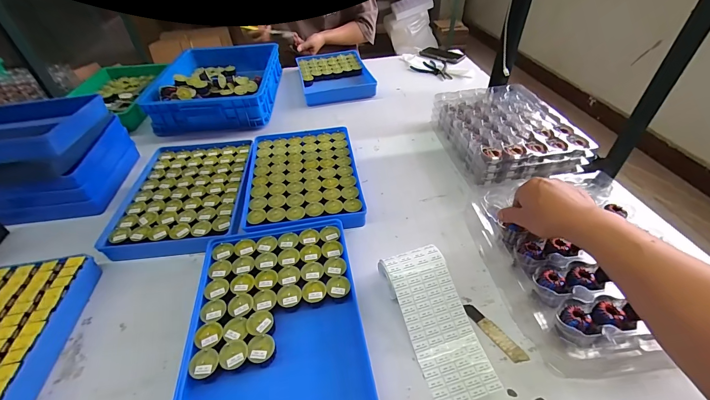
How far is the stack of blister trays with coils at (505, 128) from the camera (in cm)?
75.6
